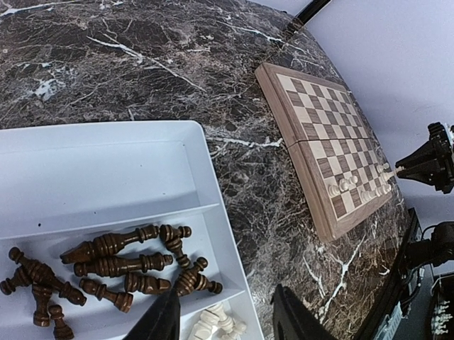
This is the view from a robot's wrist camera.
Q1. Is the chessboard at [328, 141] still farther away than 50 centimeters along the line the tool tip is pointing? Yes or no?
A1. no

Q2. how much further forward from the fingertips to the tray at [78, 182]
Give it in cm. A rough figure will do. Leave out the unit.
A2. 10

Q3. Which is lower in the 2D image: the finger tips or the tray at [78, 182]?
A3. the finger tips

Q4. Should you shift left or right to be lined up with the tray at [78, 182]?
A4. left

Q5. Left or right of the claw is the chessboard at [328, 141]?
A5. right

